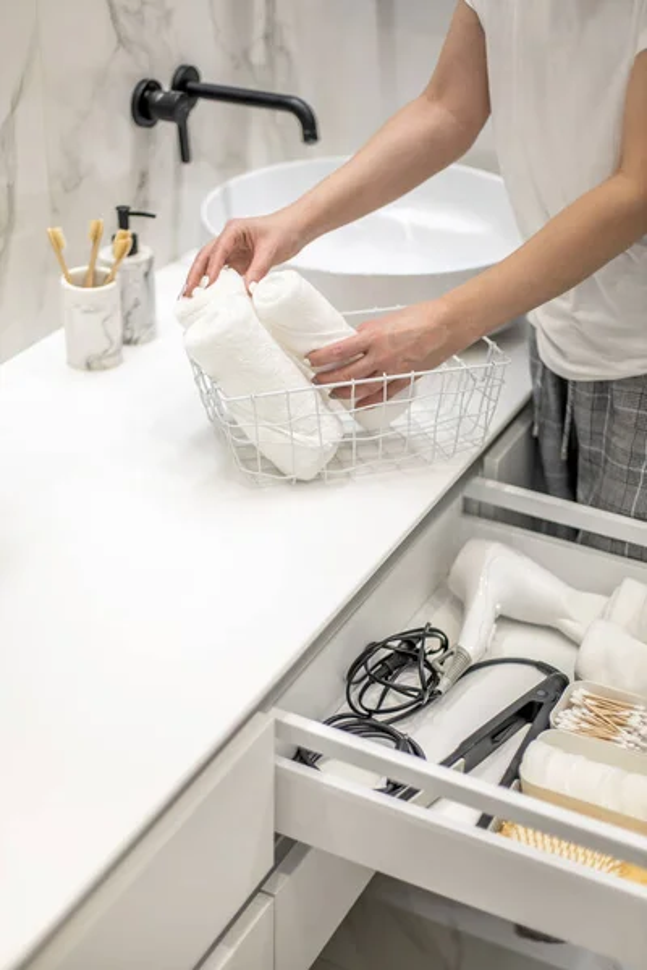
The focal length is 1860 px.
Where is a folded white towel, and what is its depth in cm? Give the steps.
Location: (261, 375)
Edges: (193, 296), (324, 466)
Size in the image = √((324 − 193)² + (466 − 296)²) = 215 px
True size ≈ 20.7 cm
Distance = focal length × true size ÷ size in the image = 1860 × 20.7 ÷ 215 = 179.1 cm
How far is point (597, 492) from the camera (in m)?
2.038
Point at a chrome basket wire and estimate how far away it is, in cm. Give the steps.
Location: (395, 443)
Edges: (220, 437), (498, 395)
Size in the image = √((498 − 220)² + (437 − 395)²) = 281 px
True size ≈ 29.0 cm
Distance = focal length × true size ÷ size in the image = 1860 × 29.0 ÷ 281 = 192.0 cm
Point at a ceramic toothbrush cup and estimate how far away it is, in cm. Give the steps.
Location: (93, 322)
Edges: (84, 267), (97, 369)
Size in the image = √((97 − 84)² + (369 − 267)²) = 103 px
True size ≈ 11.1 cm
Distance = focal length × true size ÷ size in the image = 1860 × 11.1 ÷ 103 = 200.4 cm
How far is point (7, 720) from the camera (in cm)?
153.0
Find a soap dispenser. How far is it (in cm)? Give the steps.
Location: (135, 282)
Edges: (128, 206), (141, 343)
Size in the image = √((141 − 128)² + (343 − 206)²) = 138 px
True size ≈ 15.4 cm
Distance = focal length × true size ÷ size in the image = 1860 × 15.4 ÷ 138 = 207.6 cm
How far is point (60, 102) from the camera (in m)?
2.061
